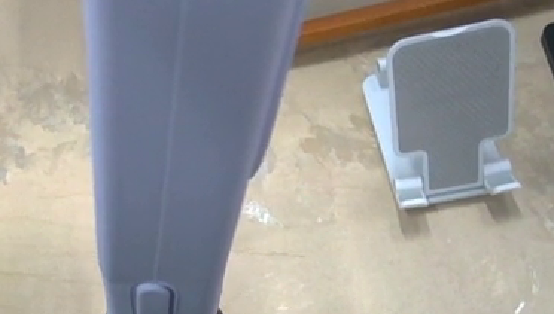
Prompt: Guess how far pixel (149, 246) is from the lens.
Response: about 6.5 centimeters

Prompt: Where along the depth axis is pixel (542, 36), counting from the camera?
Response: about 48.1 centimeters

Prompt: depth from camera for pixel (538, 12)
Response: about 50.0 centimeters

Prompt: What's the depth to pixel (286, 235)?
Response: about 41.2 centimeters

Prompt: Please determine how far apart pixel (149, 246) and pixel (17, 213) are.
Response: about 42.2 centimeters

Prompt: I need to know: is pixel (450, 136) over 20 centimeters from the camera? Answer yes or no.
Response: yes

